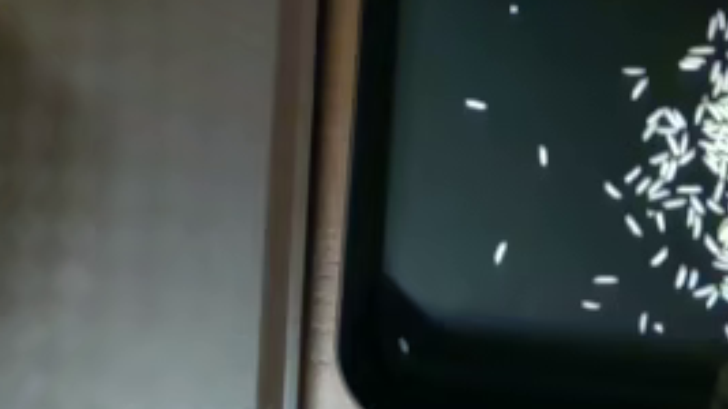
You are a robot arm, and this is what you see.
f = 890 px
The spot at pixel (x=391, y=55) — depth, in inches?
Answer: roughly 11.1 in
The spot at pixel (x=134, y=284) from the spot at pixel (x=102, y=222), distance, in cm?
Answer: roughly 2.4 cm
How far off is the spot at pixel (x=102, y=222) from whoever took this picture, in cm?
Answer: roughly 29.5 cm
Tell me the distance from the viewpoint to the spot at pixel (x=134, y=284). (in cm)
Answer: roughly 29.6 cm
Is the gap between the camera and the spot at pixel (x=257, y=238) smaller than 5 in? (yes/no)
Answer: no
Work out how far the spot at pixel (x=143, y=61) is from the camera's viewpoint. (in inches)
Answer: roughly 11.4 in
